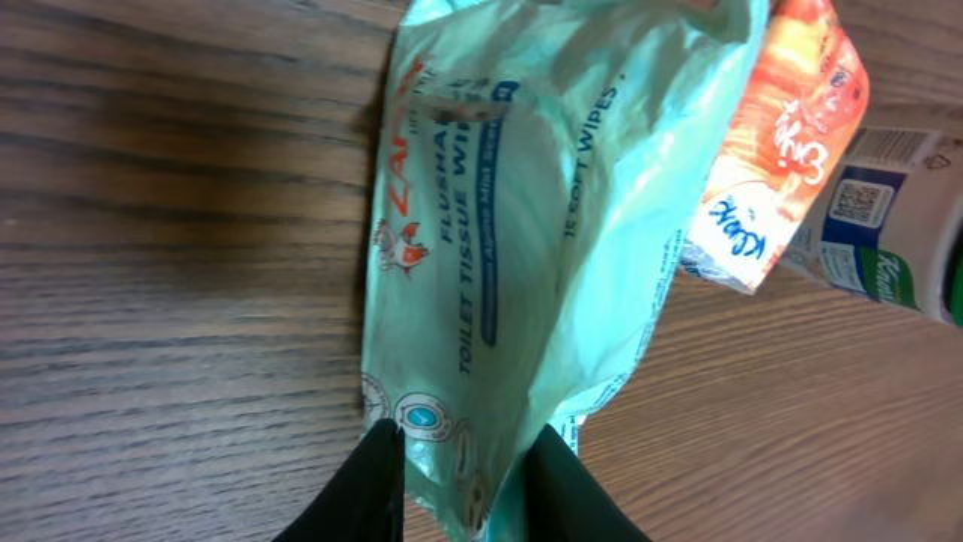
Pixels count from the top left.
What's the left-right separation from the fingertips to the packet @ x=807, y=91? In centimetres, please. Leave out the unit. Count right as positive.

9.2

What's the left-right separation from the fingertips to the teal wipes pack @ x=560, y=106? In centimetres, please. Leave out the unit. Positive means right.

1.4

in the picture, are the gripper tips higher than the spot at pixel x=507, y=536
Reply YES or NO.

YES

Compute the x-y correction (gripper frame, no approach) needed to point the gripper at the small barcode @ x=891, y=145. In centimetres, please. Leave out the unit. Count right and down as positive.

13.0, -4.3

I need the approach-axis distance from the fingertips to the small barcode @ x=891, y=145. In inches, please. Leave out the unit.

3.3

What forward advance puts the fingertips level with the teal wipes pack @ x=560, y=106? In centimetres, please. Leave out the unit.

1.3

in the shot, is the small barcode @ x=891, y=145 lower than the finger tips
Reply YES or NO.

NO

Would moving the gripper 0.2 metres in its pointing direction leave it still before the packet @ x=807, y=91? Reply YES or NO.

NO

